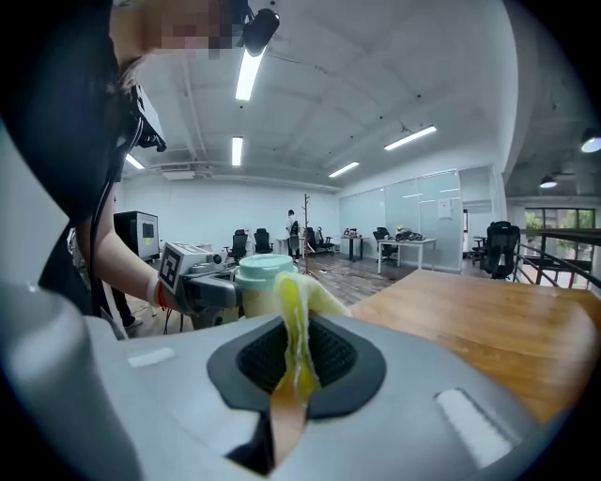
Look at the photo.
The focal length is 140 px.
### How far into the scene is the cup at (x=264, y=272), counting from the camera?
Approximately 16.3 centimetres.

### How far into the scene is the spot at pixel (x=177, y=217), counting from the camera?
Approximately 377.9 centimetres.

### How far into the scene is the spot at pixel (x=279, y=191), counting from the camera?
Approximately 514.1 centimetres.

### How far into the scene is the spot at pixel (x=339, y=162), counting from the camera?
Approximately 489.2 centimetres.

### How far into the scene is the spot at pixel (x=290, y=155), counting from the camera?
Approximately 448.6 centimetres.

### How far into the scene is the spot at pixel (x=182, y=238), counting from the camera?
Approximately 385.8 centimetres.

